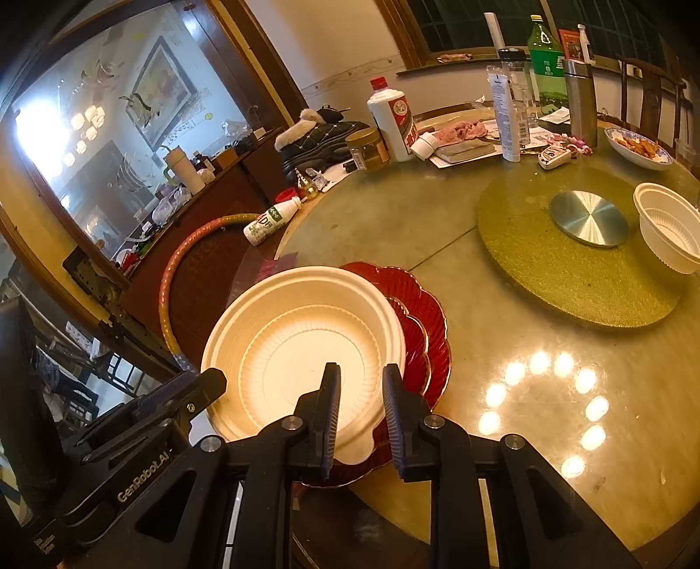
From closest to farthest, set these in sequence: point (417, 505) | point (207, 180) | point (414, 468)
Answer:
point (414, 468), point (417, 505), point (207, 180)

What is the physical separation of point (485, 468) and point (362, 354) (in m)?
0.137

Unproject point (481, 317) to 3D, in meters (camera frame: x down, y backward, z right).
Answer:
(0.017, -0.260, 0.129)

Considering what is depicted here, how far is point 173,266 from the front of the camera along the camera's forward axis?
36.50 inches

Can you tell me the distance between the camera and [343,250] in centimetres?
41.5

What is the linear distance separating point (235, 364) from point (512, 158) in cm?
50.3

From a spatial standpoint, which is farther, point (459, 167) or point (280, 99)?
point (280, 99)

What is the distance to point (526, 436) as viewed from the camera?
17.3 centimetres

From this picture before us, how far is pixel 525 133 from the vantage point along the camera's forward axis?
37.1 centimetres

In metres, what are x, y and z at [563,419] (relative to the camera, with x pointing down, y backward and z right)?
(0.102, -0.165, 0.178)

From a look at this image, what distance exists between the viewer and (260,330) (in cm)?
21.4

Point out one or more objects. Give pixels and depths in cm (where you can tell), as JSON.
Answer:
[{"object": "green turntable", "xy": [547, 272], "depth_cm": 23.4}, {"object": "small white bowl", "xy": [670, 232]}]

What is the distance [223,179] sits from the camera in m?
1.106

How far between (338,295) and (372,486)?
17.3 centimetres

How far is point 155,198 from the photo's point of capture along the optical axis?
3.305 ft

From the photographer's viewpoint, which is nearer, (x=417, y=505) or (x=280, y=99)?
(x=417, y=505)

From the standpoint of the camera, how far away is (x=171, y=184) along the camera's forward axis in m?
0.989

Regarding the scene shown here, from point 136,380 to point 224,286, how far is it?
174.7 cm
